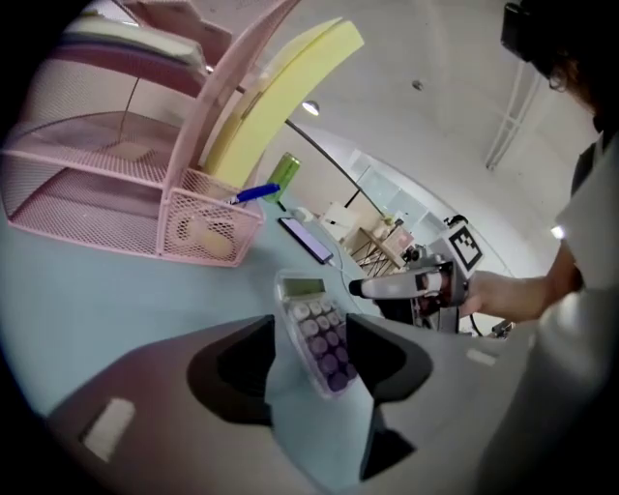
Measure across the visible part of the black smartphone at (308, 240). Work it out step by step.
Physical span: about 15.4 cm
Edges: (284, 217), (328, 260)
Span in pixels = sqrt((328 - 284)^2 + (260 - 217)^2) = 62 px
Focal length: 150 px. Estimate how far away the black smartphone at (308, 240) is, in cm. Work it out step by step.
Depth = focal length * physical span / span in pixels = 150 * 15.4 / 62 = 37.3 cm
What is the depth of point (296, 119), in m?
4.709
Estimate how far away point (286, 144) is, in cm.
52.8
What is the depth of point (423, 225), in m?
4.053
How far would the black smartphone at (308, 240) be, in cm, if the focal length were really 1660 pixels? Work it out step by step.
Depth = focal length * physical span / span in pixels = 1660 * 15.4 / 62 = 412.3 cm
